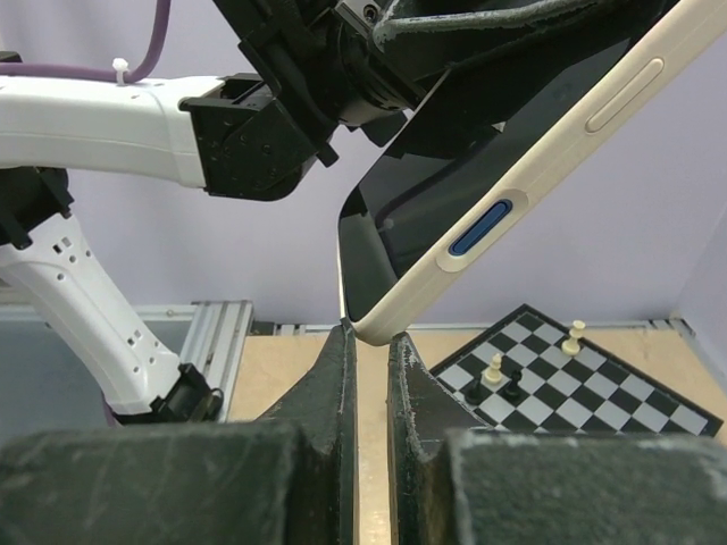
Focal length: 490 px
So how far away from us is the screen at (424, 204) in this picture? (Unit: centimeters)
12.6cm
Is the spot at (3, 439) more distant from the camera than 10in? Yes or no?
yes
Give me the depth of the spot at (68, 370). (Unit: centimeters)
70.3cm
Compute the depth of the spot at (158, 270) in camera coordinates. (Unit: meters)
0.787m
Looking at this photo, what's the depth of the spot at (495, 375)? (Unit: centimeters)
66.8cm
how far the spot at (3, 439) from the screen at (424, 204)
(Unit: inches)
27.9in
